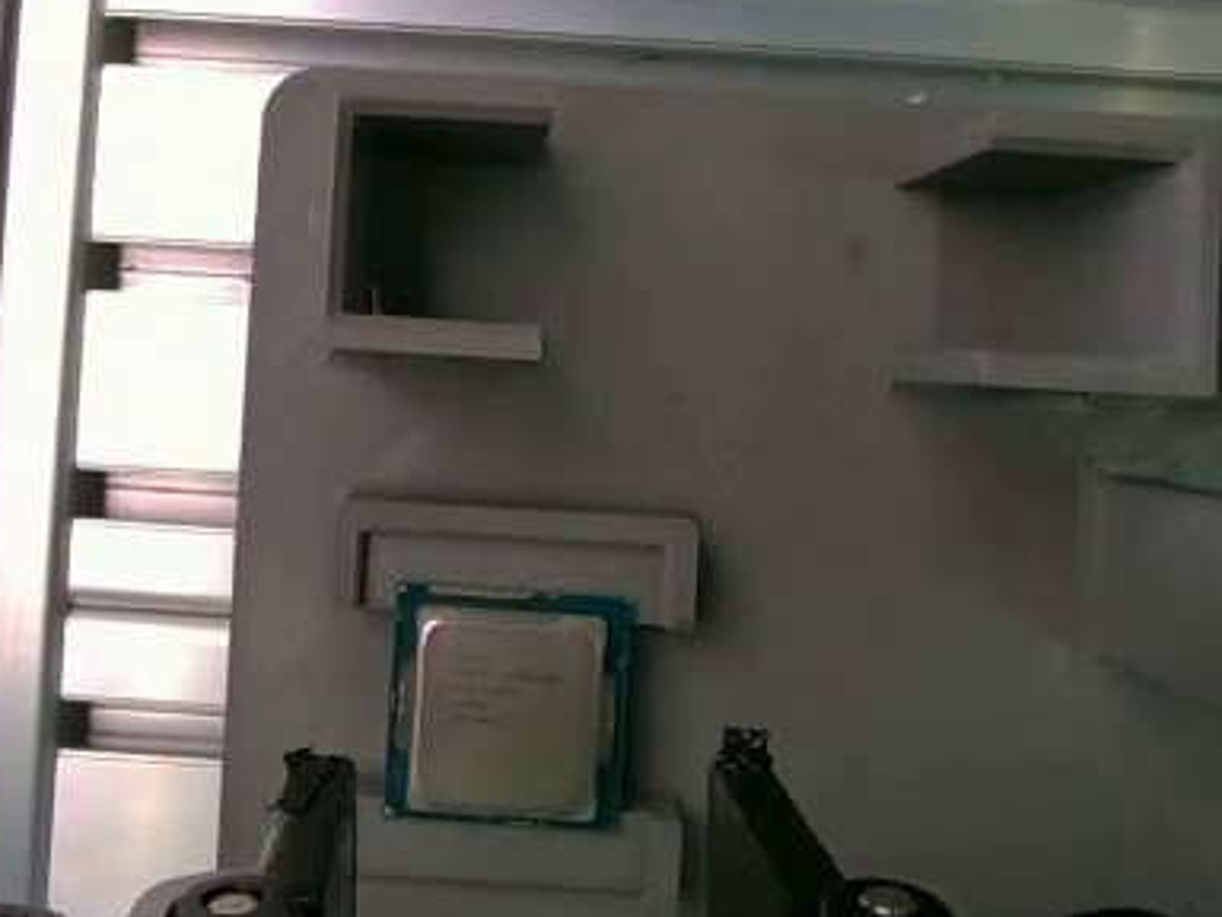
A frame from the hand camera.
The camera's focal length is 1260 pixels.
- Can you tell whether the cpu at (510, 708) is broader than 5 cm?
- No
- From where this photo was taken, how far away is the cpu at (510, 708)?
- 7.7 in
